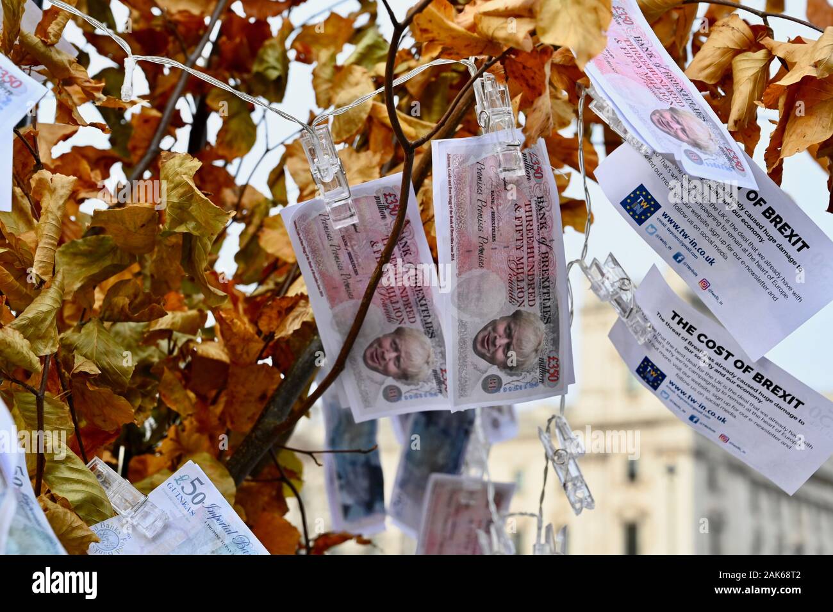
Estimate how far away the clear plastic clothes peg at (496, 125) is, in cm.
53.3
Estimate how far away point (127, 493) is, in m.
0.492
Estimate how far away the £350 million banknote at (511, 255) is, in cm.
55.9
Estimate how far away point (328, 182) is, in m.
0.551
